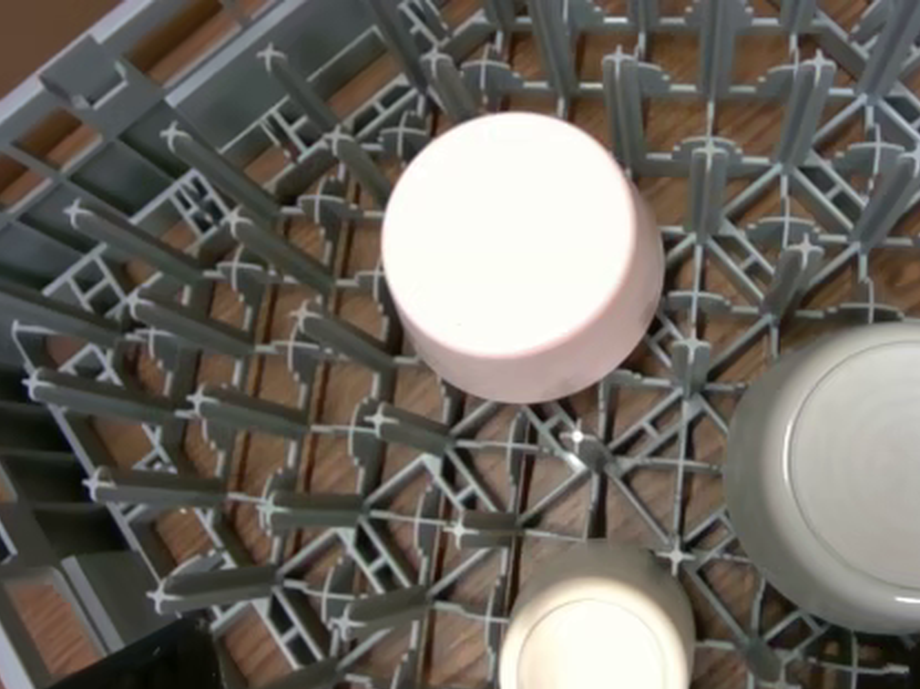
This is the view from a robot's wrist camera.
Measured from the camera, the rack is 35.5 centimeters away.
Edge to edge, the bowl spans 9.9 centimeters.
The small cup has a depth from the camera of 21.5 centimeters.
